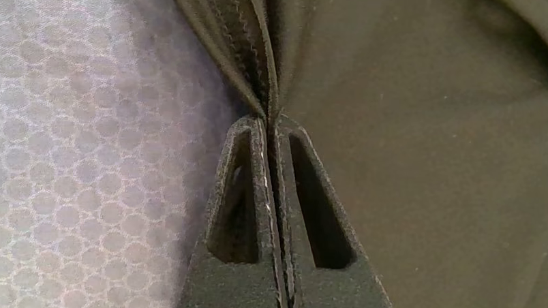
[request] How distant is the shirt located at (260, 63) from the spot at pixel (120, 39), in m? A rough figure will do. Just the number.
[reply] 0.04
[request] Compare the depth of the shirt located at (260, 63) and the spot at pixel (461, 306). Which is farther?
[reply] spot at pixel (461, 306)
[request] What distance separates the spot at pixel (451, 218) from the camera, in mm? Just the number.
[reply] 173
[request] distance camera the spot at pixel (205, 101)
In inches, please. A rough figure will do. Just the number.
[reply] 5
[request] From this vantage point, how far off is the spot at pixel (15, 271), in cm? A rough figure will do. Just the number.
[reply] 12
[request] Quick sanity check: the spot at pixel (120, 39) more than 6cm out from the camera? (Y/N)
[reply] Y.
